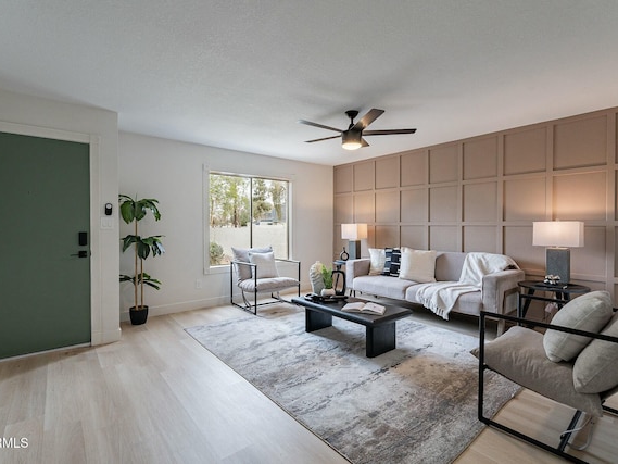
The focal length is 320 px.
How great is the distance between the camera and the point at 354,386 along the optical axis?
8.12 ft

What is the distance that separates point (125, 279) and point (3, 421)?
205cm

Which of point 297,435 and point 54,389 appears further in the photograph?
point 54,389

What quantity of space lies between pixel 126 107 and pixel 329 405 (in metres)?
3.34

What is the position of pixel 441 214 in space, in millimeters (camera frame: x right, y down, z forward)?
(1957, -260, 4853)

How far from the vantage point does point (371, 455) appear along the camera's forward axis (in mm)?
1747

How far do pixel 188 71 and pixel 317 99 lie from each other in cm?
118

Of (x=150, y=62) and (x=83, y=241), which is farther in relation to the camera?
(x=83, y=241)

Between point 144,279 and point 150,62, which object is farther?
point 144,279

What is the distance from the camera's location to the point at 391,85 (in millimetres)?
2795

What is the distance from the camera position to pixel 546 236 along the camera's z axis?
3459 mm

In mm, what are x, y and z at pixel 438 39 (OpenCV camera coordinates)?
(830, -1242, 2110)

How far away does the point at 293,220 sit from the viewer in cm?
592

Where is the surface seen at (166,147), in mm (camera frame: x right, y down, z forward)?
(-1991, -1184, 4421)

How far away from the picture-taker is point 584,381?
65.1 inches

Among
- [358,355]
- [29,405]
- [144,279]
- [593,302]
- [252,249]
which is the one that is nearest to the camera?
[593,302]

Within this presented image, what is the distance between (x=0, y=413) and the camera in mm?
2044

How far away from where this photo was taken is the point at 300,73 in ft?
8.43

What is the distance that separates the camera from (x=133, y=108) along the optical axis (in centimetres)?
326

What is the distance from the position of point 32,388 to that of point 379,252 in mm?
4320

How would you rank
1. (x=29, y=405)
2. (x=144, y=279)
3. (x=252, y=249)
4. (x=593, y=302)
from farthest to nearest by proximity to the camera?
(x=252, y=249) → (x=144, y=279) → (x=29, y=405) → (x=593, y=302)

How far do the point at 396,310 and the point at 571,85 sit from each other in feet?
8.17

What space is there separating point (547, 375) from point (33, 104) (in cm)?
448
